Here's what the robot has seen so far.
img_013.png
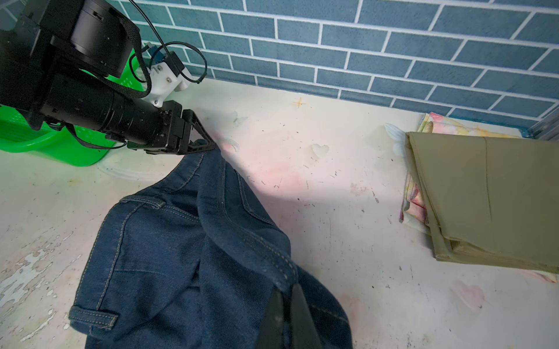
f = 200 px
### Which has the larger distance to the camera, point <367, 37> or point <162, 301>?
Point <367, 37> is the farther one.

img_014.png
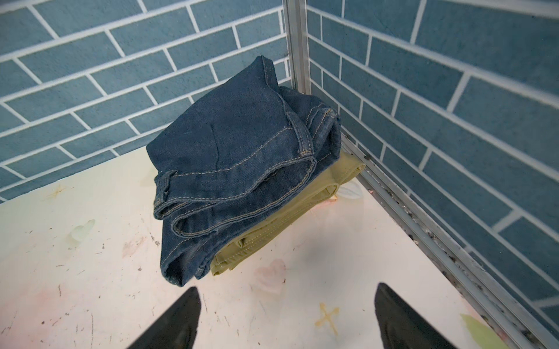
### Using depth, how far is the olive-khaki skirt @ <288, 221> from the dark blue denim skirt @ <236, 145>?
Looks like 4.2 in.

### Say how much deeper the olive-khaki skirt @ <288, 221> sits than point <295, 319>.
The olive-khaki skirt @ <288, 221> sits 2.2 in further back.

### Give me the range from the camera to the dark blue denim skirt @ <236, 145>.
It's about 9.4 in away.

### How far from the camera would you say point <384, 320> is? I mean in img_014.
It's about 3.2 in away.

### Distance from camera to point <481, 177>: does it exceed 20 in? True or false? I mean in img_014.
False.

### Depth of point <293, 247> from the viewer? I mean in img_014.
I'd estimate 9.2 in.

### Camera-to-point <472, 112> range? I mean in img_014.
Its depth is about 7.1 in.

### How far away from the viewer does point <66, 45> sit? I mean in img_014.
Looks like 11.5 in.

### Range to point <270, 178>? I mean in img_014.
8.6 in or so.

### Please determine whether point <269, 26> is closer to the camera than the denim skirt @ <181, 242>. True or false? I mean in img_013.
False.

